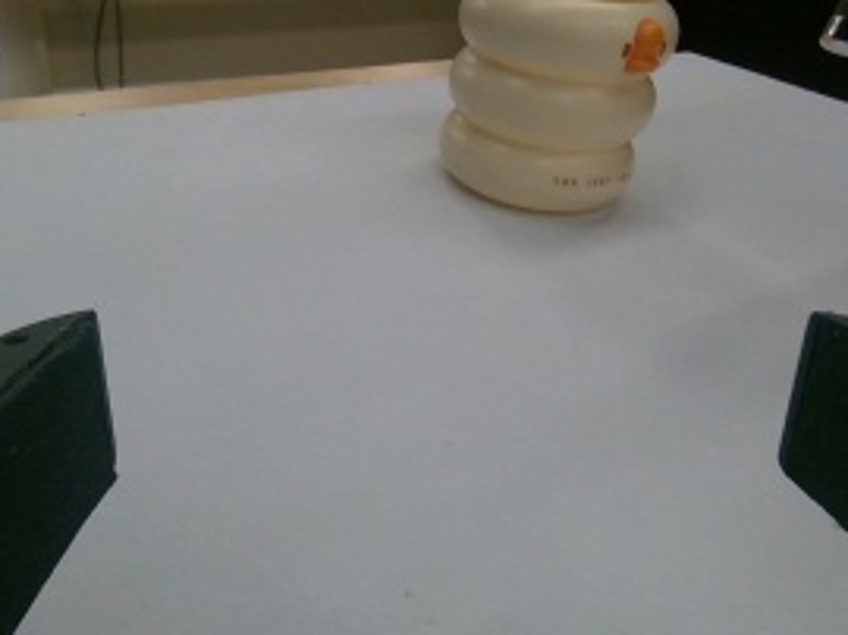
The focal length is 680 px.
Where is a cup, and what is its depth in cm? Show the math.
Position in the image: (557, 89)
Endpoints: (449, 76), (651, 106)
Size in pixels = √((651 − 449)² + (106 − 76)²) = 204 px
Real size ≈ 9.6 cm
Depth = focal length × real size / size in pixels = 680 × 9.6 / 204 = 32.0 cm
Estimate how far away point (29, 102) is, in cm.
45.5
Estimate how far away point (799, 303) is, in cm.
29.0
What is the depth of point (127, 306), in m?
0.243
